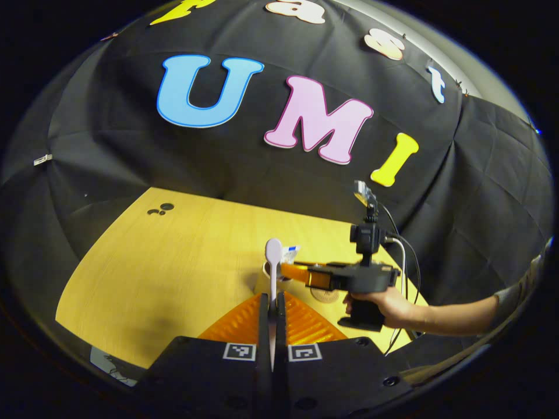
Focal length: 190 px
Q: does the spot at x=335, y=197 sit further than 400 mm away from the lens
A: Yes.
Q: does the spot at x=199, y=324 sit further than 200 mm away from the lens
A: Yes.
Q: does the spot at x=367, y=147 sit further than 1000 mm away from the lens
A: No.
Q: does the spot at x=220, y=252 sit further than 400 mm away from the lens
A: Yes.
